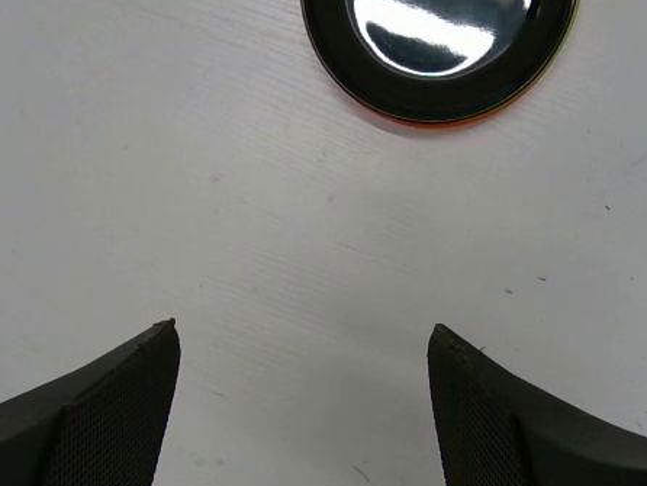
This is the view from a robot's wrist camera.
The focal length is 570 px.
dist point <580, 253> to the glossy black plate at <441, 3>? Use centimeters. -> approx. 17.1 cm
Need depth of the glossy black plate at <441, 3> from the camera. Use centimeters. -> approx. 33.3 cm
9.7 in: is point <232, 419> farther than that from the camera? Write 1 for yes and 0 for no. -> 1
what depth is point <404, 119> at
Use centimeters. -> approx. 33.7 cm
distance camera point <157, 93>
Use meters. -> approx. 0.374 m
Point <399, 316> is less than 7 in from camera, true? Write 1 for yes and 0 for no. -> 0
